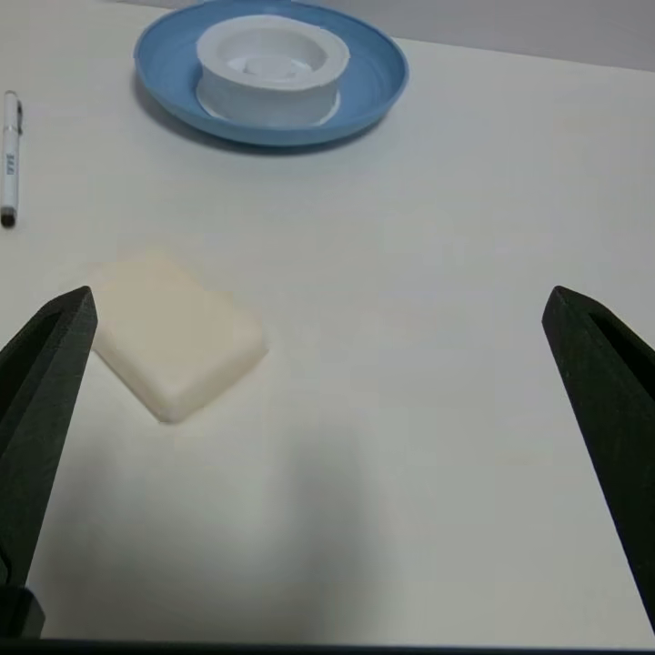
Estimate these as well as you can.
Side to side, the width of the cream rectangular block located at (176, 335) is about 57 millimetres.
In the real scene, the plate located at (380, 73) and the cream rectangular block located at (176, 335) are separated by 305 millimetres, point to point.
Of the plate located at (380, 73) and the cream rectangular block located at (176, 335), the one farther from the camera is the plate.
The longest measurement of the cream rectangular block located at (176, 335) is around 85 millimetres.
